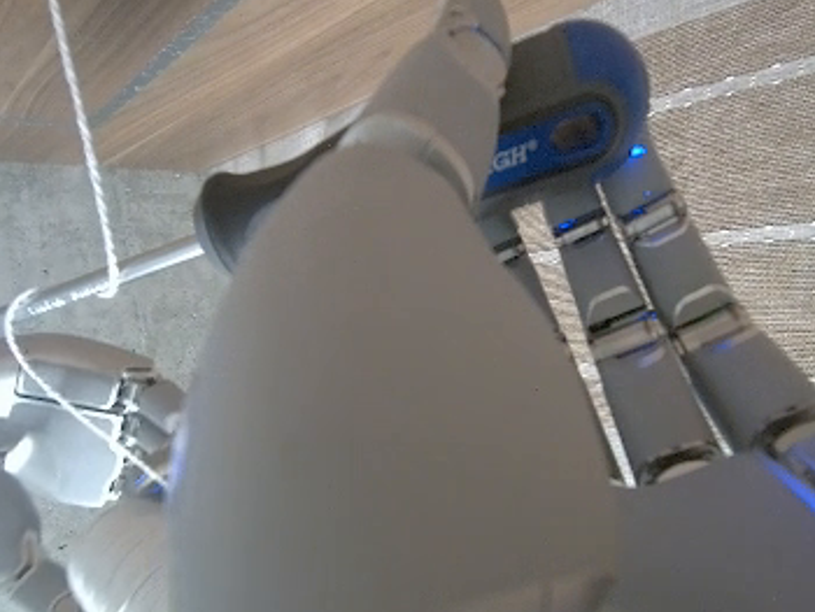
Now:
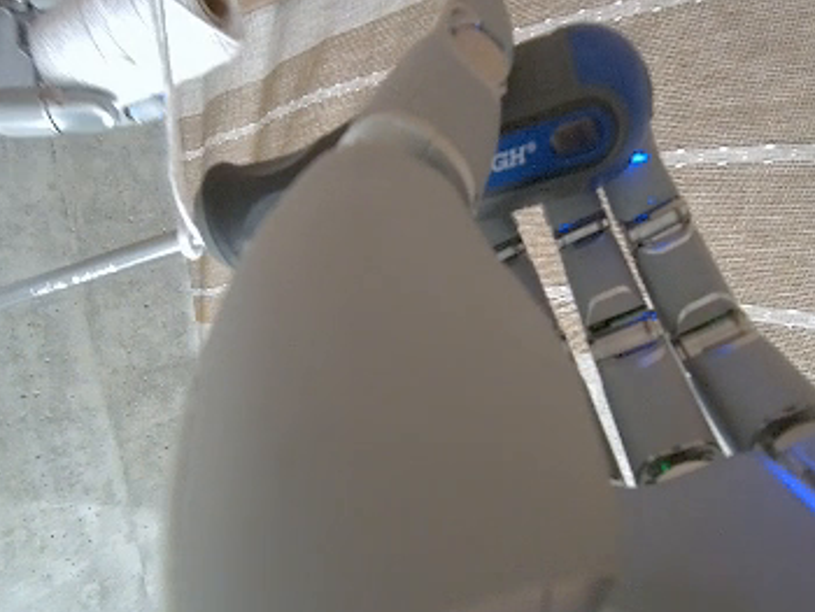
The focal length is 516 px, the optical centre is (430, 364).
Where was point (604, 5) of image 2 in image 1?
hidden
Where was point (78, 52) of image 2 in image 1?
moved
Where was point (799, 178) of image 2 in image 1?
out of view
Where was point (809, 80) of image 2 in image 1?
out of view
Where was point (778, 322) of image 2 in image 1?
out of view
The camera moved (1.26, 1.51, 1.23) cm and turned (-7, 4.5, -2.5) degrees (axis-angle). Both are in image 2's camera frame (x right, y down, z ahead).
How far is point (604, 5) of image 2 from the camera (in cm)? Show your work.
In image 1: hidden, so can't triangulate
Depth ~ 40.9 cm
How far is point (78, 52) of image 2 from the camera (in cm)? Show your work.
In image 1: it moved, so can't triangulate
Depth ~ 26.2 cm
